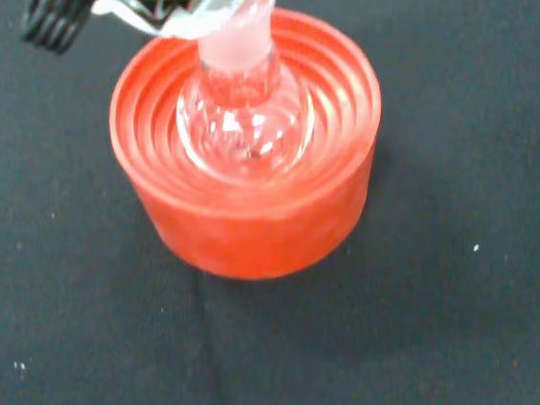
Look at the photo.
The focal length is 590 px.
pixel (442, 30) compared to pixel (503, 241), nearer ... Pixel (503, 241).
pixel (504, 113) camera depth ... 26.0 cm.
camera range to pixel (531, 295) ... 21.8 cm.
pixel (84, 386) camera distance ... 21.0 cm.
